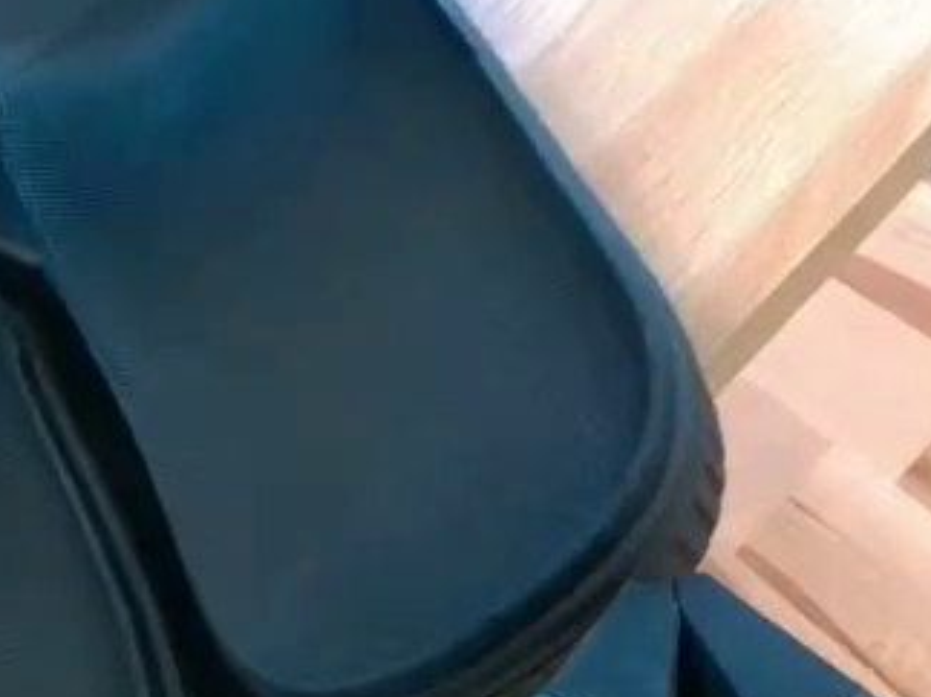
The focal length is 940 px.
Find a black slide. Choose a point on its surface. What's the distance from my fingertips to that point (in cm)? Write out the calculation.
Where the fingertips would meet: pixel (679, 611), depth ≈ 10.9 cm
Black slide: pixel (358, 289), depth ≈ 14.4 cm
Ahead = object depth - fingertip depth = 14.4 - 10.9 = 3.5 cm
Right of the fingertips ≈ -4.6 cm
Down from the fingertips ≈ -4.4 cm
Distance = √(ahead² + right² + down²) = √(3.5² + (-4.6)² + (-4.4)²) = 7.3 cm
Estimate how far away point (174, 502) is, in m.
0.140
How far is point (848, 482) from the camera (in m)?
0.282
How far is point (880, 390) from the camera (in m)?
0.289
